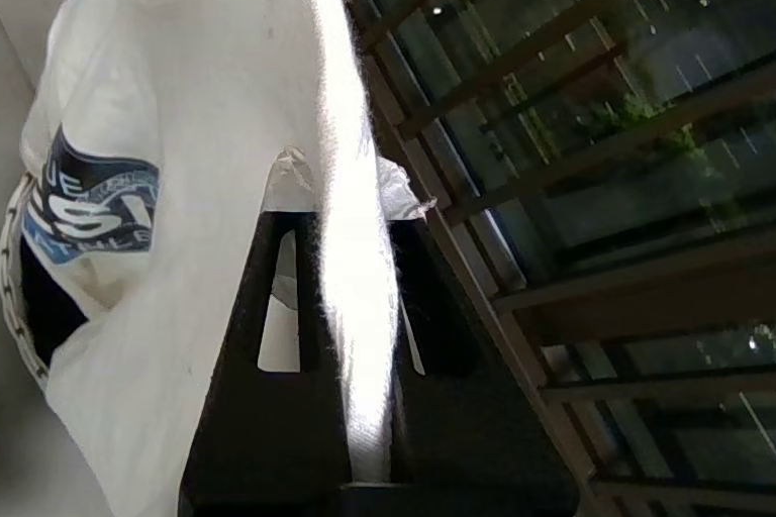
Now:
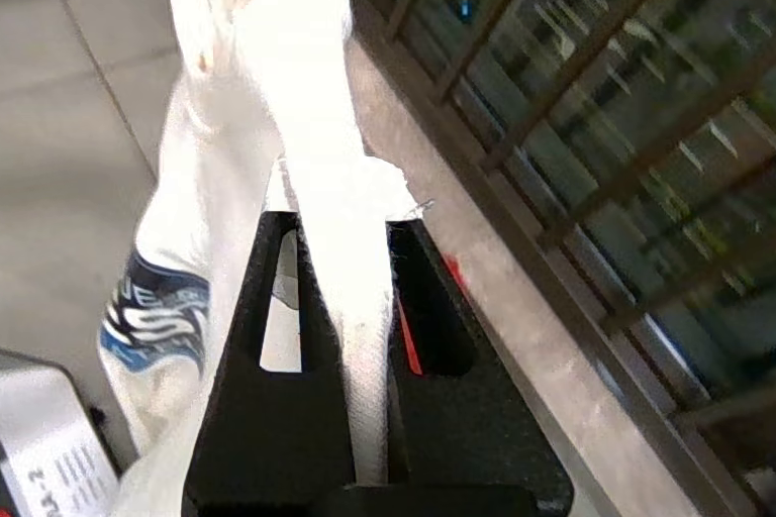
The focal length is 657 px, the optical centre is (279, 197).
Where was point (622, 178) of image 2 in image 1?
[483, 75]
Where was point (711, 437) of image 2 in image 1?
[522, 318]
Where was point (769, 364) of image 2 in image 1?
[579, 257]
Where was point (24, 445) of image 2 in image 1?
out of view
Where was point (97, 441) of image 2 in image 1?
out of view
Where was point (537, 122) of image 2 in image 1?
[412, 10]
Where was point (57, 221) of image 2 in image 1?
out of view
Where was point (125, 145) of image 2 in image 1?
out of view
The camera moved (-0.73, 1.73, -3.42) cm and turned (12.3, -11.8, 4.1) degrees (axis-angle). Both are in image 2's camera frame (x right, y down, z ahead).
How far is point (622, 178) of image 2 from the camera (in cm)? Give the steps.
In image 1: (483, 75)
Lens distortion: small
Corrected for the turn = (483, 75) rotated by (-12.3, 11.8, -4.1) degrees = (633, 193)
Disparity in y = 193 - 178 = 15 px
Pixels from centre = 193 - 197 = -4 px
Depth = (focal length × move down - pixels from centre × move ahead) / disparity = (657 × 1.73 - (-4) × (-3.42)) / 15 = (1136.61 - 13.68) / 15 = 1122.93 / 15 = 74.9 cm
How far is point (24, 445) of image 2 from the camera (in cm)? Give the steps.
In image 1: out of view, so can't triangulate
Depth by eye ≈ 69.4 cm
